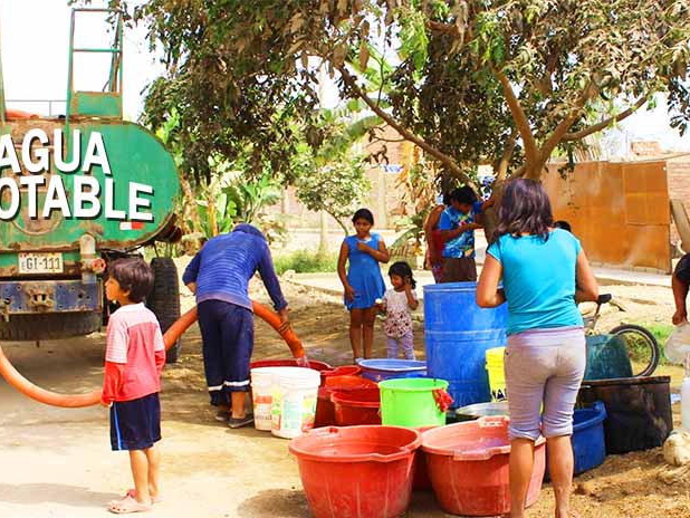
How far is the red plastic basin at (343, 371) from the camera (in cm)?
768.4
